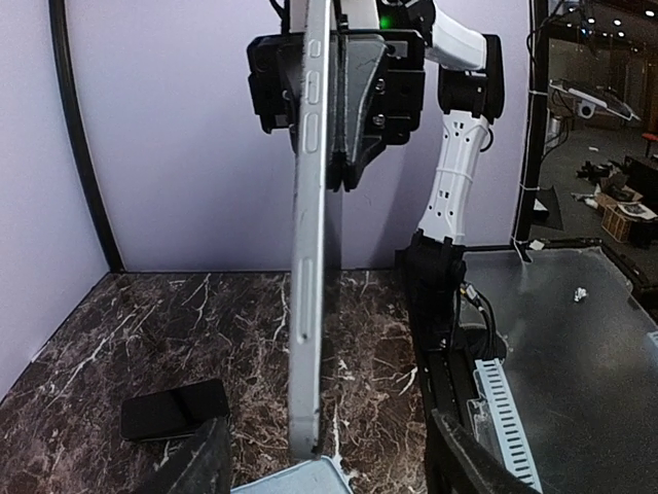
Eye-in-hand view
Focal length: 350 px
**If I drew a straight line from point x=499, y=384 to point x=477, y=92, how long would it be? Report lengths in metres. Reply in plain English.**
The distance of point x=499, y=384 from point x=477, y=92 is about 0.411 m.

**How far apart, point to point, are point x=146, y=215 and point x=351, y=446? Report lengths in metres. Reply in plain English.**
The real-world distance between point x=146, y=215 and point x=351, y=446 is approximately 0.694 m.

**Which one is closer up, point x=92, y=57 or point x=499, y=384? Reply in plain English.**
Between point x=92, y=57 and point x=499, y=384, the one closer to the camera is point x=499, y=384.

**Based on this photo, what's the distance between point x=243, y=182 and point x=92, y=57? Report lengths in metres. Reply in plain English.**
The direct distance between point x=243, y=182 and point x=92, y=57 works out to 0.477 m.

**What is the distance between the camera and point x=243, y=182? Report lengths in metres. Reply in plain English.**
The picture puts point x=243, y=182 at a depth of 0.727 m.

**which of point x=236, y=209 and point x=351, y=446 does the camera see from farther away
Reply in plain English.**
Comparing point x=236, y=209 with point x=351, y=446, the object at greater depth is point x=236, y=209.

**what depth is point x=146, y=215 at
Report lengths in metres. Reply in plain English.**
The z-distance from the camera to point x=146, y=215 is 0.790 m.

